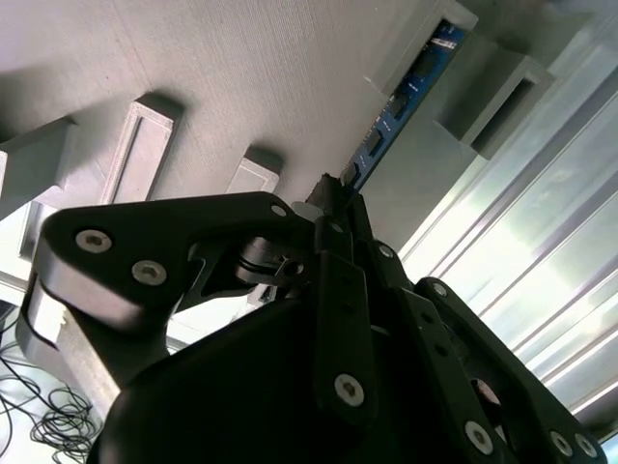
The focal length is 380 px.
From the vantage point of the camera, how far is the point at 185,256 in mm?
85

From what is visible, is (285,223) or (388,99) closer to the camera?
(285,223)

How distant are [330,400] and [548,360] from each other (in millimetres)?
241

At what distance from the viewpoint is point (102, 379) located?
6.5 cm

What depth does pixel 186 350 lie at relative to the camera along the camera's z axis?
6.8 centimetres

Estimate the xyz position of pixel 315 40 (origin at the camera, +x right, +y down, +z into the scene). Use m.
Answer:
(0.003, -0.072, 0.145)

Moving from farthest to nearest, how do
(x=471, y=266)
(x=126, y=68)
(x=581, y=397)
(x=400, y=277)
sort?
(x=581, y=397), (x=471, y=266), (x=126, y=68), (x=400, y=277)

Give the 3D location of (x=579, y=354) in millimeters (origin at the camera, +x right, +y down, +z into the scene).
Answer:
(172, 79, 239)

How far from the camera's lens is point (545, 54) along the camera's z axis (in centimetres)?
14.7

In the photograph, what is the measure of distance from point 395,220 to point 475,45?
8.0 cm

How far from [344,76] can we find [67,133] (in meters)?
0.120

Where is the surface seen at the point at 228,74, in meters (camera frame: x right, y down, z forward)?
(-0.032, -0.061, 0.151)

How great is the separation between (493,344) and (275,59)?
0.410 ft

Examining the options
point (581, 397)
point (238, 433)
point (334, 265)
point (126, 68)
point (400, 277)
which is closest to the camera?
point (238, 433)

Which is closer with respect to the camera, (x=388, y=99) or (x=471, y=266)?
(x=388, y=99)

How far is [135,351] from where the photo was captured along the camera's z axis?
0.070 meters

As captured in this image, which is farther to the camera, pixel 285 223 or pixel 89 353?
pixel 285 223

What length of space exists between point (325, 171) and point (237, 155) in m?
0.040

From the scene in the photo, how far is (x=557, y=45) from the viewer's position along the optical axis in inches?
5.73

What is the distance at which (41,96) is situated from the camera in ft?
0.514

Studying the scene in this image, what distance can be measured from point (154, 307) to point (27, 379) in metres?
1.670

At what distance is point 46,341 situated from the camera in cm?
7.8

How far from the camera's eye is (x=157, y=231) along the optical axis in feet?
0.282
